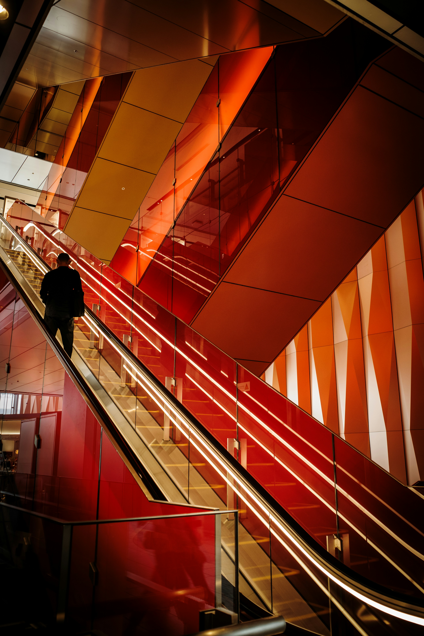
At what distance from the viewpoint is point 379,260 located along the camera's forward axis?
905 cm

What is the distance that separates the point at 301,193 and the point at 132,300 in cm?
324

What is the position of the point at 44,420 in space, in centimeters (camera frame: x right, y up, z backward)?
(-209, -128, -577)

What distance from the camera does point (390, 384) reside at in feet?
27.5

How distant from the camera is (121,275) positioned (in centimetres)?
1176

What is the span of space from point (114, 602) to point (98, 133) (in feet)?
32.1

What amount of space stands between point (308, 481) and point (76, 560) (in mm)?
2883

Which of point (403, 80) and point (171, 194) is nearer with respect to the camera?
point (403, 80)

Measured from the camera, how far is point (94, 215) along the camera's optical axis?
1103cm

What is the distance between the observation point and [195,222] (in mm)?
8828

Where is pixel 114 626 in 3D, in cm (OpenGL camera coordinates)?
(-49, -155, -232)

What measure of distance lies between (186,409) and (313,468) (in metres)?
1.46

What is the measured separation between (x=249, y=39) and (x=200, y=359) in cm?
394

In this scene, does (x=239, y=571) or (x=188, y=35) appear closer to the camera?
(x=239, y=571)

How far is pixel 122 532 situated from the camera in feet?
8.34

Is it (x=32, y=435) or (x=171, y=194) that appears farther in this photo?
(x=171, y=194)

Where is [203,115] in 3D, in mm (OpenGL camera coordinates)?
(-173, 4039, -9188)

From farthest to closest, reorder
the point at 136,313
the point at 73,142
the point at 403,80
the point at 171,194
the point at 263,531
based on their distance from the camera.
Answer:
the point at 73,142
the point at 171,194
the point at 136,313
the point at 403,80
the point at 263,531

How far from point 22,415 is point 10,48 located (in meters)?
4.29

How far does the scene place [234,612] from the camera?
9.14 ft

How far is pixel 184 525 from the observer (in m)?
2.72

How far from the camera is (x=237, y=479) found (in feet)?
13.9

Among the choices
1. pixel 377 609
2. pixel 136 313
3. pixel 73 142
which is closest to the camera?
pixel 377 609
